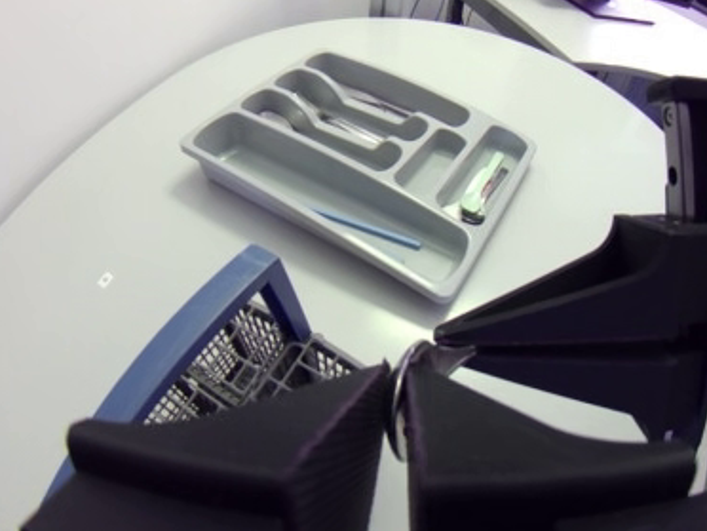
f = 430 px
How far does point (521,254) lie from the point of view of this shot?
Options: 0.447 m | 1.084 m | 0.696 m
0.447 m
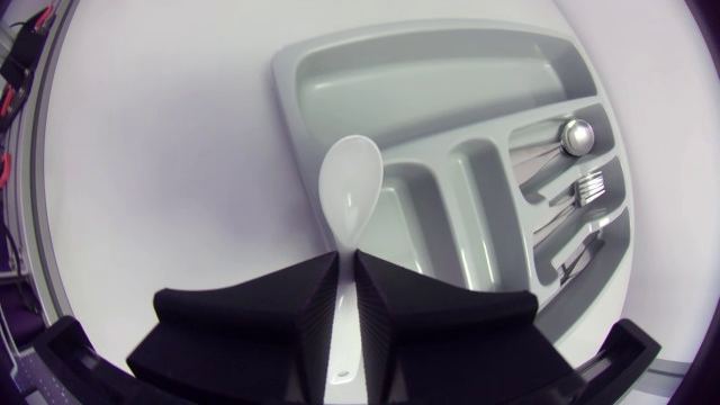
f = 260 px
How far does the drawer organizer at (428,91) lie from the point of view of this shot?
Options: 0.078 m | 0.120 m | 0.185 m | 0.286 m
0.185 m
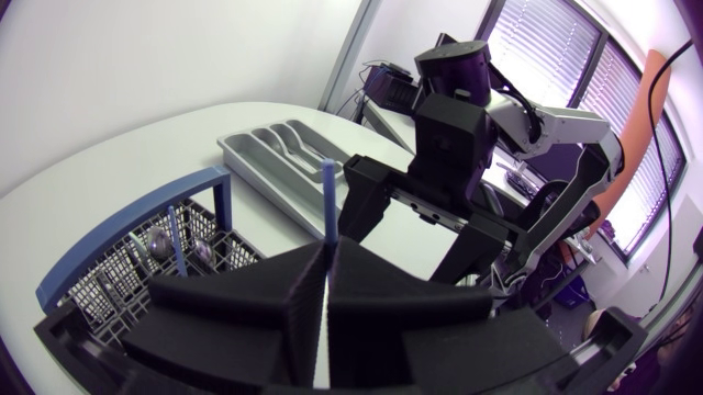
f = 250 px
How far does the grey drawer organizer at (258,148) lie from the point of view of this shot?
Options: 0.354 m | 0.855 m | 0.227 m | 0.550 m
0.550 m
